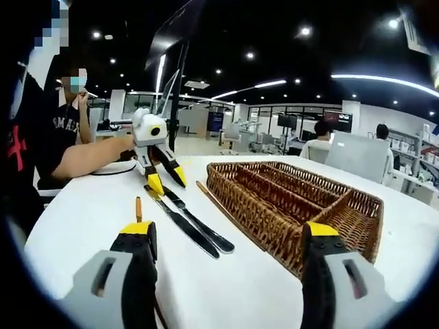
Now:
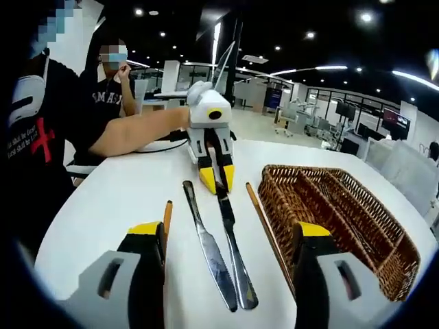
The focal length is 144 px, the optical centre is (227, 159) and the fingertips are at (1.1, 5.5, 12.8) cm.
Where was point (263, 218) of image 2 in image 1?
[214, 199]
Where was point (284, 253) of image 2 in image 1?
[237, 218]
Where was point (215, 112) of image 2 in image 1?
[156, 129]
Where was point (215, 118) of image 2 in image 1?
[156, 134]
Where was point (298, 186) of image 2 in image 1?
[238, 177]
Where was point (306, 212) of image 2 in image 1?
[249, 192]
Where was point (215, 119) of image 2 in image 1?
[155, 135]
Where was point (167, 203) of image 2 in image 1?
[136, 199]
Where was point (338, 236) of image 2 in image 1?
[280, 199]
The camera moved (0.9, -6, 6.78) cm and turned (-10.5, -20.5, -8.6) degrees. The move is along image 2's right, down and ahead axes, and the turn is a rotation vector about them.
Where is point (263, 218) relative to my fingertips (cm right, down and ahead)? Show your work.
In image 1: (214, 199)
Lens distortion: too large to triangulate
Depth: about 20.5 cm
Right of the camera: about 5.7 cm
Down from the camera: about 9.1 cm
From the fingertips = (right, down, depth) - fingertips = (5.7, 9.1, 20.5) - (1.1, 5.5, 12.8) = (4.6, 3.6, 7.7) cm
Between the fingers? no
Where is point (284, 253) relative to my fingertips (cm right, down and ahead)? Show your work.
In image 1: (237, 218)
Lens distortion: too large to triangulate
Depth: about 14.2 cm
Right of the camera: about 7.1 cm
Down from the camera: about 11.7 cm
From the fingertips = (right, down, depth) - fingertips = (7.1, 11.7, 14.2) - (1.1, 5.5, 12.8) = (6.0, 6.2, 1.4) cm
Between the fingers? no
